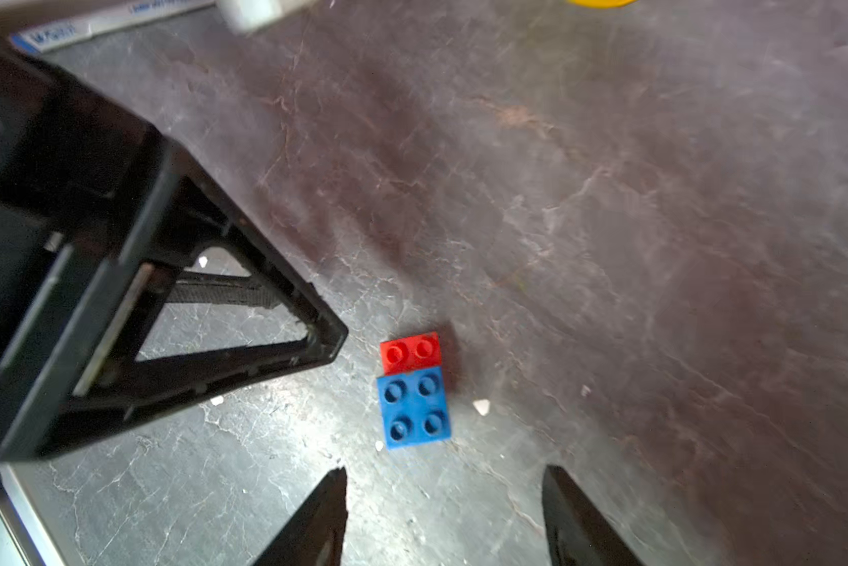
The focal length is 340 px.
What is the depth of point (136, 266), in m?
0.07
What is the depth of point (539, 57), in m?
0.22
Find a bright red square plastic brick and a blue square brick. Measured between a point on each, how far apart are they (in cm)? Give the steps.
Bright red square plastic brick: pixel (407, 355), depth ≈ 18.1 cm
Blue square brick: pixel (411, 392), depth ≈ 16.1 cm
Offset across the image ≈ 1.4 cm
Depth offset = 18.1 - 16.1 = 2.0 cm
Distance = sqrt(offset across the image^2 + depth offset^2) = sqrt(1.4^2 + 2.0^2) = 2.4 cm
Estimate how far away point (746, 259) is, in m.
0.20
